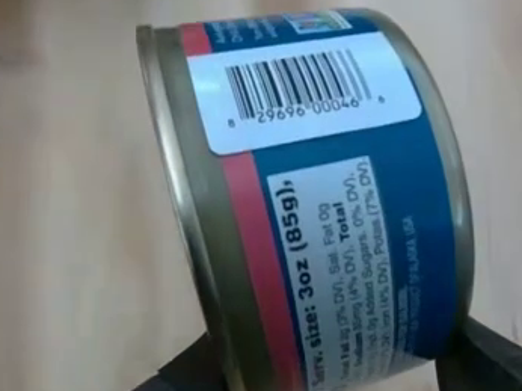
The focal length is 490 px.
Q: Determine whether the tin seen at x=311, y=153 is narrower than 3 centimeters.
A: No
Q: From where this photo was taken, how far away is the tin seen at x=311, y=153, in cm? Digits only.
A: 6.8
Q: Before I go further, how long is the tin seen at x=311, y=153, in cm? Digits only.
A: 6.3
